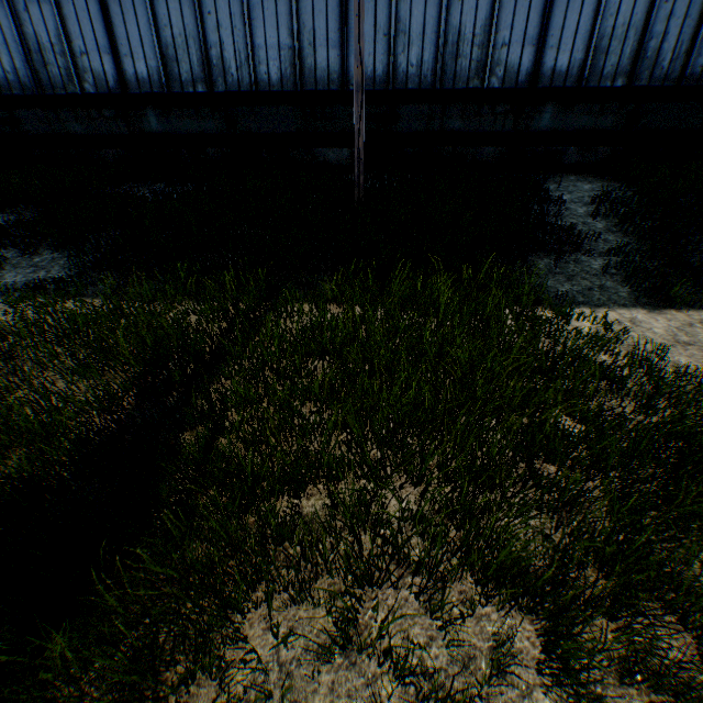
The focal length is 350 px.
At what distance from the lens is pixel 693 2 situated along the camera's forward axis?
384 inches

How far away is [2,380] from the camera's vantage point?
162 inches

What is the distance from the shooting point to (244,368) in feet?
14.3

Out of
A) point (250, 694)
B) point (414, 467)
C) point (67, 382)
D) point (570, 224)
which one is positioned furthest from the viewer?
point (570, 224)

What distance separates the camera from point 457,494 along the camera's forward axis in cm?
328

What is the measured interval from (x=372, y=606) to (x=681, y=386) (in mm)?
3942

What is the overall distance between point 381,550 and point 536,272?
18.0 feet

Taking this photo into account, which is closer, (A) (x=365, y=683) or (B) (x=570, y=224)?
(A) (x=365, y=683)

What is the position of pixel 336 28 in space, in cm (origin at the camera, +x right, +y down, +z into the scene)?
(-44, -962, 1045)

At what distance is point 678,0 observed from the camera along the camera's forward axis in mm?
9758

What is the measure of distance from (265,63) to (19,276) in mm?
9392

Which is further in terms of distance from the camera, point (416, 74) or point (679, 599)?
point (416, 74)

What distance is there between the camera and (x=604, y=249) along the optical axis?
282 inches

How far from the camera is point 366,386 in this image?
3.89 meters

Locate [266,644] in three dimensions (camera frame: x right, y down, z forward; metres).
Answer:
(-0.60, 2.06, 2.47)

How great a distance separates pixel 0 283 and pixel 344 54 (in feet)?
35.4

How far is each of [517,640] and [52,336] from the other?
6.10 m

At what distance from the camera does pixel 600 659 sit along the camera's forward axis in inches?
92.0

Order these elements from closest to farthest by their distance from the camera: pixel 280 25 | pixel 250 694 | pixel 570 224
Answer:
pixel 250 694
pixel 570 224
pixel 280 25

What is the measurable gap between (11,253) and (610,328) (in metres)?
11.3

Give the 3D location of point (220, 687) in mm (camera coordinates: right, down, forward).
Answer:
(-848, 2169, 2271)

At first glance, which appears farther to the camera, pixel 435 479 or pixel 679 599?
pixel 435 479

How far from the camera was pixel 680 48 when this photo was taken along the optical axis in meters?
10.2
